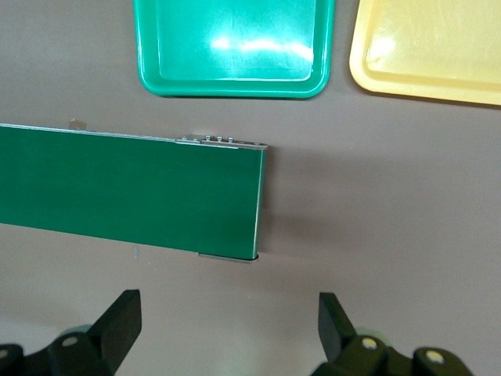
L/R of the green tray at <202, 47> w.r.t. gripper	left
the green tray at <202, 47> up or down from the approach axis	up
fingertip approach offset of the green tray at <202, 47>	0.27 metres
